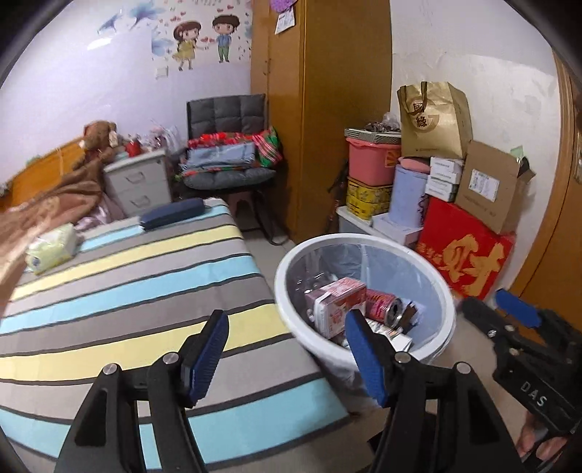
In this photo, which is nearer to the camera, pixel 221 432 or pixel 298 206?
pixel 221 432

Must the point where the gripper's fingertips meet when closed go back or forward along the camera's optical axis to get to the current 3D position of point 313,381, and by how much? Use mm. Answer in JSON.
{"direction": "forward", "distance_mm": 39}

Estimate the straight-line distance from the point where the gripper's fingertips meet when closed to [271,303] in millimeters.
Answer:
118

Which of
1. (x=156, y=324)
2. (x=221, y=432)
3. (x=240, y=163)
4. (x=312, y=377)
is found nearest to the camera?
(x=221, y=432)

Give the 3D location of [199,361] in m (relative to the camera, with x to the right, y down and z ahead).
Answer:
(-0.033, 0.040, 0.072)

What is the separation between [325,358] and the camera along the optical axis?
0.189 m

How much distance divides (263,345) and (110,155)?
1.317m

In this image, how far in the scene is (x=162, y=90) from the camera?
101.6cm

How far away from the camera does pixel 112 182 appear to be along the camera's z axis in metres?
0.848

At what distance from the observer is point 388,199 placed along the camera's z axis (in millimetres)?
982

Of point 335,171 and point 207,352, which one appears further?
point 335,171

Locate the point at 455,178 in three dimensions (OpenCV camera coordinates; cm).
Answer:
(59.2, -27.0, 59.8)

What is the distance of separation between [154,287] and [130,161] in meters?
1.010

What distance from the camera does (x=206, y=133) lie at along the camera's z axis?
101.6 cm

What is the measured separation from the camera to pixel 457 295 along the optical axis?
2.298 feet

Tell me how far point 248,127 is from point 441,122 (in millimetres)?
944

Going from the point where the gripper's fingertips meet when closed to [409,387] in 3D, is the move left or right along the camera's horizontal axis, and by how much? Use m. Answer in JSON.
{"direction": "right", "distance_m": 0.040}

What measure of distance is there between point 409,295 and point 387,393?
0.305 metres

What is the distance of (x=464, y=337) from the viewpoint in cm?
70.1

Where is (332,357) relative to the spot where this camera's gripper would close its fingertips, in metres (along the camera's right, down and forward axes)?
(0.039, 0.057, 0.052)

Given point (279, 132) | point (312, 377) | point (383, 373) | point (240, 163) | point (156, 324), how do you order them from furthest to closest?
point (279, 132) → point (240, 163) → point (156, 324) → point (312, 377) → point (383, 373)

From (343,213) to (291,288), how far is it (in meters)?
0.901

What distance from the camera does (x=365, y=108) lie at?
882 mm

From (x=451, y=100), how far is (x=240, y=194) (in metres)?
1.348

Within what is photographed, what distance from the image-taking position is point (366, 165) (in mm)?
886

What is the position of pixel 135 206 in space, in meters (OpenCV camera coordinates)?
(-0.836, -0.262, 0.987)

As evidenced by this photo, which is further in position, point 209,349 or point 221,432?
point 221,432
